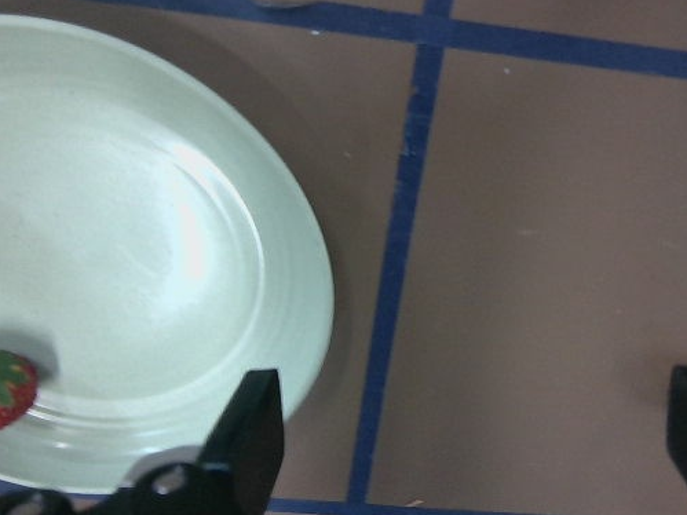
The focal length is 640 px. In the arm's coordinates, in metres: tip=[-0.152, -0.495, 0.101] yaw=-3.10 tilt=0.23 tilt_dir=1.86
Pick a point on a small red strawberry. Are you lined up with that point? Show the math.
Small red strawberry: at (4, 373)
Where the gripper would land: (446, 218)
Error right in the image: about -0.173 m
Error up in the image: about -0.050 m
Image right, in the arm's axes = (cos(yaw), sin(yaw)) = (cos(-3.10), sin(-3.10)) = (-0.999, -0.042)
Image up, in the arm's axes = (-sin(yaw), cos(yaw)) = (0.042, -0.999)
Move = error right * image right + error up * image up = -0.173 * (-0.999, -0.042) + (-0.050) * (0.042, -0.999) = (0.171, 0.057) m
New position = tip + move = (-0.152, -0.495) + (0.171, 0.057) = (0.019, -0.438) m
Distance to move = sqrt(0.171^2 + 0.057^2) = 0.180 m
Lined up (within 0.02 m)? 0.180 >= 0.02, so no
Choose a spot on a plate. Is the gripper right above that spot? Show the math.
Plate: at (154, 266)
Where the gripper would land: (446, 218)
Error right in the image: about -0.113 m
Error up in the image: about -0.013 m
Image right, in the arm's axes = (cos(yaw), sin(yaw)) = (cos(-3.10), sin(-3.10)) = (-0.999, -0.042)
Image up, in the arm's axes = (-sin(yaw), cos(yaw)) = (0.042, -0.999)
Move = error right * image right + error up * image up = -0.113 * (-0.999, -0.042) + (-0.013) * (0.042, -0.999) = (0.112, 0.018) m
New position = tip + move = (-0.152, -0.495) + (0.112, 0.018) = (-0.040, -0.477) m
Distance to move = sqrt(0.112^2 + 0.018^2) = 0.113 m
Lined up (within 0.02 m)? 0.113 >= 0.02, so no
